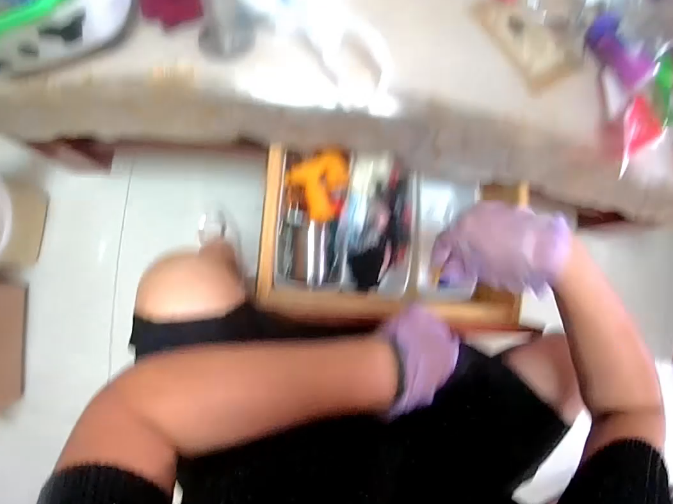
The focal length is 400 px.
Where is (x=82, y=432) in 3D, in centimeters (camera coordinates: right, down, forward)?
(-17.9, 12.9, 21.8)

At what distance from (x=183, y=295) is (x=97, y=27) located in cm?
25.6

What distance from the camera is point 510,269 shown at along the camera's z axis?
31.5 centimetres

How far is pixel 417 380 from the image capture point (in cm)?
30.2

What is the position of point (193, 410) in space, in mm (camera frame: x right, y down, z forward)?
(-102, 116, 259)

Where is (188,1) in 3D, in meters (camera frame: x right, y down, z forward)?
(-0.131, -0.245, 0.304)

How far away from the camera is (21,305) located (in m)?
0.693

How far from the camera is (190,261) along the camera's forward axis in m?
0.348

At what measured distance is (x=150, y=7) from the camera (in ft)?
0.971

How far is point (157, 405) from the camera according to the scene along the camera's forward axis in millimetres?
251

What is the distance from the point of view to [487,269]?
33.4 cm

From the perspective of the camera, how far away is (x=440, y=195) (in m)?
0.644

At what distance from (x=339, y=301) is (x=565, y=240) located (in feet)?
1.015

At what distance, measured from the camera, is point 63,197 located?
74.9cm

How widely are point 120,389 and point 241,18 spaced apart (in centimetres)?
33.6

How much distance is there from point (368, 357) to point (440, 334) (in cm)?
9.5
